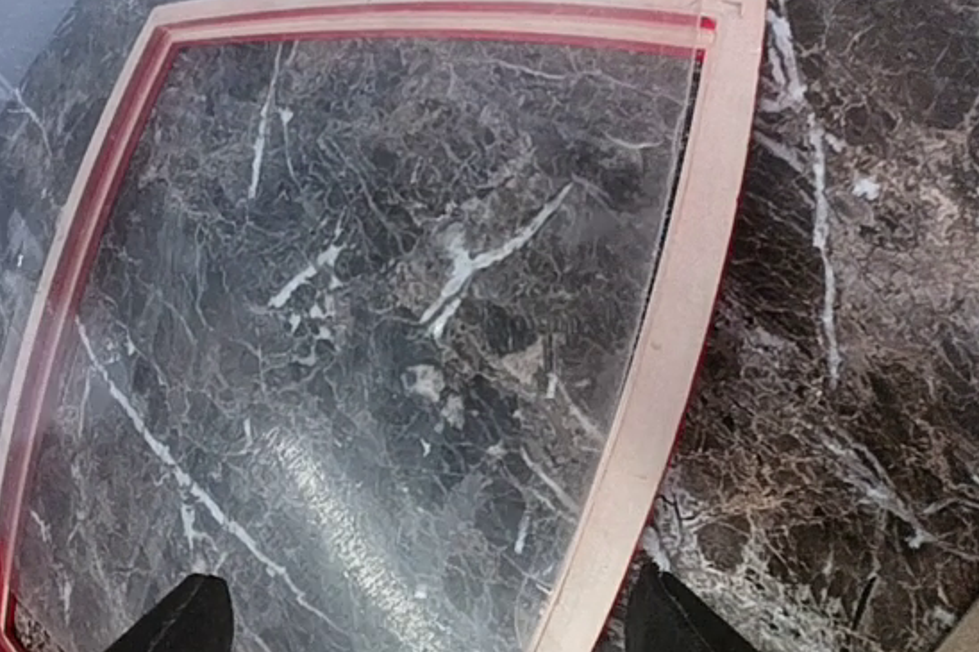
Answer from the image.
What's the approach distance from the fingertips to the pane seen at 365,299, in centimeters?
14.3 centimeters.
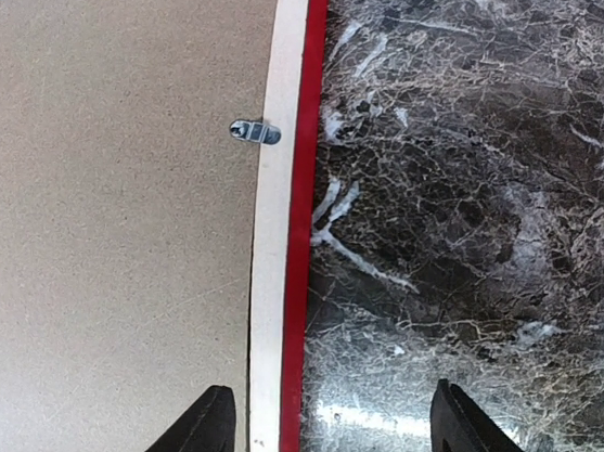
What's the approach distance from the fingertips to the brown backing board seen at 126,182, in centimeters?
8.3 centimeters.
